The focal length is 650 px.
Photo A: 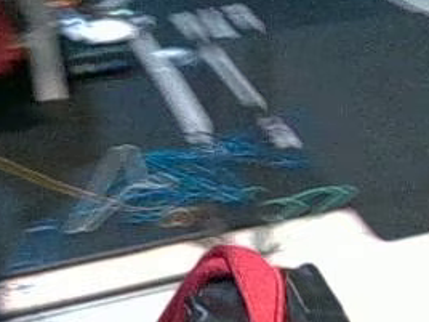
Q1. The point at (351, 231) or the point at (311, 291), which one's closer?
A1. The point at (311, 291).

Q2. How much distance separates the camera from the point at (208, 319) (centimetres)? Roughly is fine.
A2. About 8 centimeters.

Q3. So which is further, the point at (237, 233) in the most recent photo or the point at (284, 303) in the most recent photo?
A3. The point at (237, 233) in the most recent photo.

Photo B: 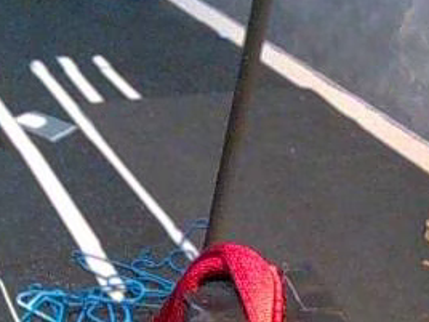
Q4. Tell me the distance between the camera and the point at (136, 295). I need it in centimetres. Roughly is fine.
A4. About 122 centimeters.

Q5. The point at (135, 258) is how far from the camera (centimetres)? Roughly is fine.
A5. About 132 centimeters.

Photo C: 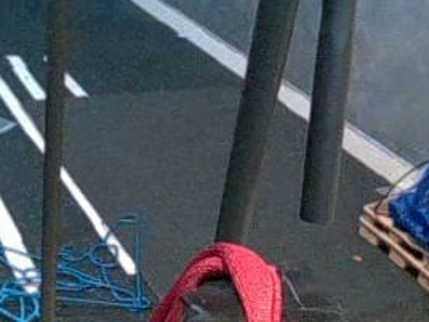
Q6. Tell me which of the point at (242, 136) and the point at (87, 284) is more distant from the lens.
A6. The point at (87, 284).

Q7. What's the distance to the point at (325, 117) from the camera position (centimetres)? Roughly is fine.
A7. About 31 centimeters.

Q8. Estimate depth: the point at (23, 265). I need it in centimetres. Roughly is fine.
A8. About 126 centimeters.

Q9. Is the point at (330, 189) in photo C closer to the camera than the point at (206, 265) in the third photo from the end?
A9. Nope.

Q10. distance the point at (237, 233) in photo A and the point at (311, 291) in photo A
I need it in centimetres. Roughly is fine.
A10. About 134 centimeters.

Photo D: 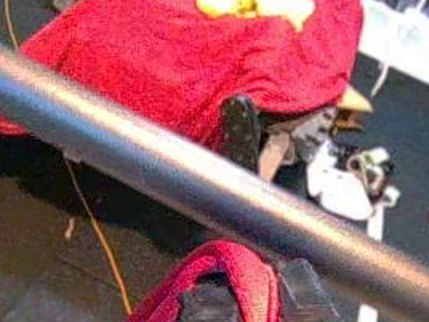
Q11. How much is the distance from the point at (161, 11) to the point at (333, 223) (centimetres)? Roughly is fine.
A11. About 117 centimeters.

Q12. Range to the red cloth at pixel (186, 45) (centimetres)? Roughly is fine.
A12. About 128 centimeters.

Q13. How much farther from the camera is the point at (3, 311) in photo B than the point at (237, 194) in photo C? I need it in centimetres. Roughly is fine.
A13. 80 centimeters.

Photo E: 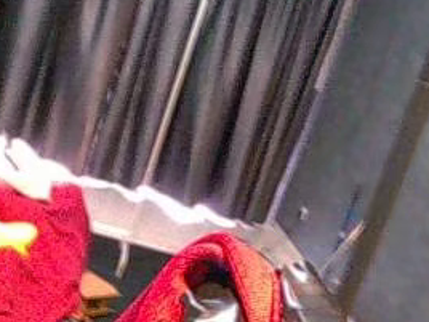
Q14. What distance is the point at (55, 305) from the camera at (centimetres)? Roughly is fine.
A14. About 133 centimeters.

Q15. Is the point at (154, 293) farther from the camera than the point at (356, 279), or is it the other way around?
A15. The point at (356, 279).

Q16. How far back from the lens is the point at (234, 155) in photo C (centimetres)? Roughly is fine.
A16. About 31 centimeters.

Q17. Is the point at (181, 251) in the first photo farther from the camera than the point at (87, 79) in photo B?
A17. Nope.

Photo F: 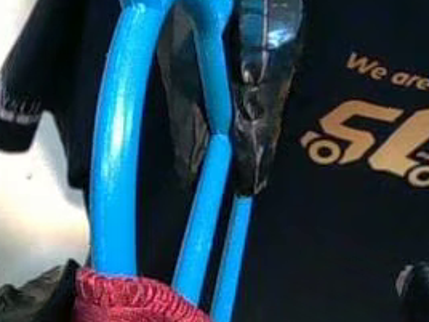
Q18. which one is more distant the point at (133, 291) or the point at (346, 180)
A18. The point at (346, 180).

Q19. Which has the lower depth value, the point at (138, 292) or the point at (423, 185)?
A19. The point at (138, 292).

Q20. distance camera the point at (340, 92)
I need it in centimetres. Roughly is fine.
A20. About 37 centimeters.

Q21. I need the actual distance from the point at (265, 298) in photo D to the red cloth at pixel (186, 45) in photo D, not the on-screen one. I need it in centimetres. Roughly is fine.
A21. About 122 centimeters.

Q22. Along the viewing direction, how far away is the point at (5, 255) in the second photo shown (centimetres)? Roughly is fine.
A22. About 124 centimeters.

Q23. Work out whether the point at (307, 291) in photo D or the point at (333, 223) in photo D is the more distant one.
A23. The point at (333, 223) in photo D.

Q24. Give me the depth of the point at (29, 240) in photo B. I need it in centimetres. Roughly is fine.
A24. About 129 centimeters.

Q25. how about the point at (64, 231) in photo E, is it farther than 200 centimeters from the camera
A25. Nope.

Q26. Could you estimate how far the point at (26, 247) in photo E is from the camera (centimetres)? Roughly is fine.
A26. About 138 centimeters.

